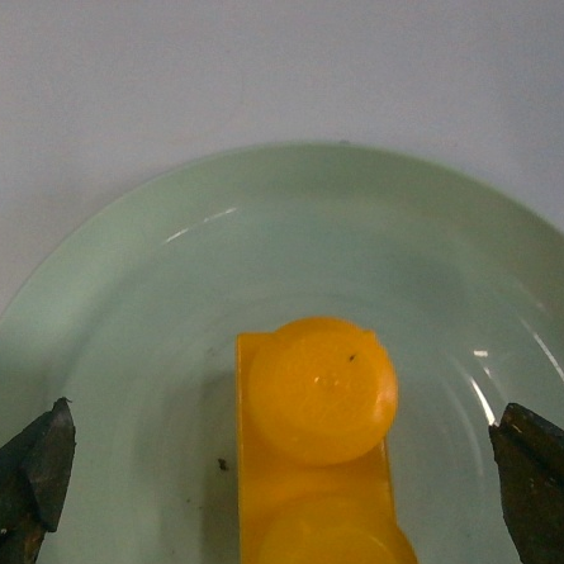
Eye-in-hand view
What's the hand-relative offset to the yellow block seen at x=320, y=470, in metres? 0.007 to the right, 0.001 down and 0.009 back
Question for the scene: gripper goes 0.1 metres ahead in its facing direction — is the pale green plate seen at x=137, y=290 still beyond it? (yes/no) no
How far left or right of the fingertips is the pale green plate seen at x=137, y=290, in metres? 0.037 to the left
